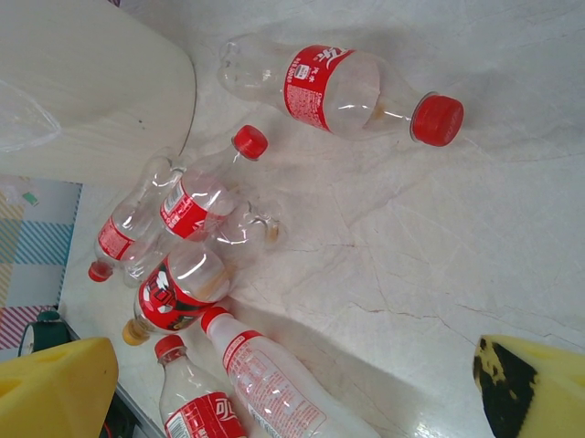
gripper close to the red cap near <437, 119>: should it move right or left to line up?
Right.
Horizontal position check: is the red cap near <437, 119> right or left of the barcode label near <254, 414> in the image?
Right.
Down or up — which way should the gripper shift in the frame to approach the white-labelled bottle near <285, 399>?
Down.
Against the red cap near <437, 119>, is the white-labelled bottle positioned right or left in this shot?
Left.
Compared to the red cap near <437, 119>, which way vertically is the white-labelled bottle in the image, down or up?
Down.
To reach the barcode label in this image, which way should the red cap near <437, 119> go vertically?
Down.
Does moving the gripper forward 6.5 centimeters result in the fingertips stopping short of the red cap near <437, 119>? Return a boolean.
True
